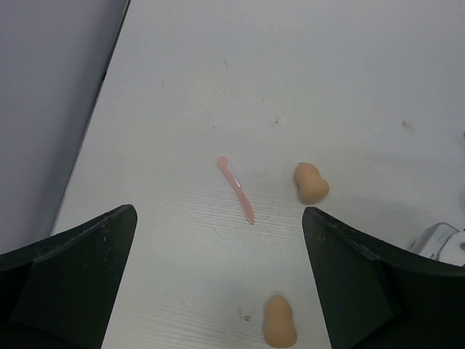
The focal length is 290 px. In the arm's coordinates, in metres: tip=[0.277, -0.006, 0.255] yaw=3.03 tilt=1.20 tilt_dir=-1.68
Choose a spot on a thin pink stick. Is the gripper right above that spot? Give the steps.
Thin pink stick: pixel (236, 189)
Going straight down, the gripper lands at: (230, 248)
Error right in the picture ≈ 0.008 m
Error up in the picture ≈ 0.080 m
Picture right, in the arm's axes = (cos(yaw), sin(yaw)) = (cos(3.03), sin(3.03)) = (-0.994, 0.111)
Picture up, in the arm's axes = (-sin(yaw), cos(yaw)) = (-0.111, -0.994)
Move = error right · picture right + error up · picture up = 0.008 · (-0.994, 0.111) + 0.080 · (-0.111, -0.994) = (-0.017, -0.079) m
Goal = tip + move = (0.277, -0.006) + (-0.017, -0.079) = (0.260, -0.085) m
Distance to move = √((-0.017)² + (-0.079)²) = 0.081 m
Lined up (within 0.02 m)? 0.081 ≥ 0.02, so no
